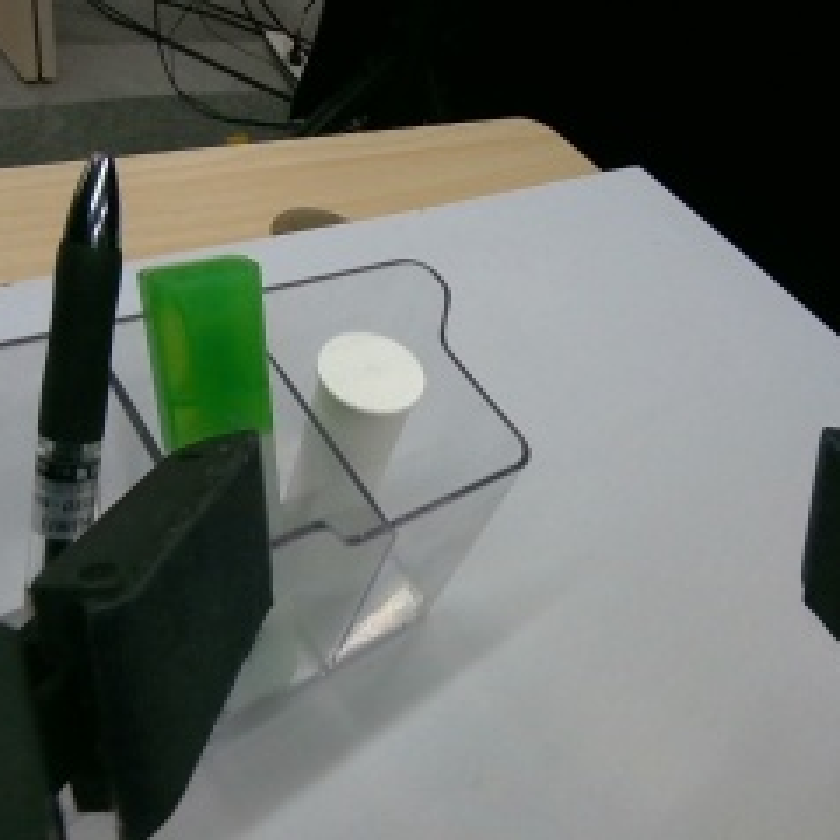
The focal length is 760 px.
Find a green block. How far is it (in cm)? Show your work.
Pixel: (204, 348)
Edges: (153, 359), (265, 349)
Size in pixels = √((265 − 153)² + (359 − 349)²) = 112 px
Actual size ≈ 2.2 cm
Distance from the camera = focal length × actual size ÷ size in pixels = 760 × 2.2 ÷ 112 = 14.9 cm
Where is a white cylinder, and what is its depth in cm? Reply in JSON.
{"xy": [351, 428], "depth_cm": 18.3}
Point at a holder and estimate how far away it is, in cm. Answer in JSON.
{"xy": [439, 474], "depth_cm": 21.0}
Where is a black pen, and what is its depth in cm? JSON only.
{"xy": [75, 376], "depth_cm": 14.3}
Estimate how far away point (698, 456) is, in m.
0.348
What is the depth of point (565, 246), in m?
0.428
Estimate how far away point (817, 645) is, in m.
0.298
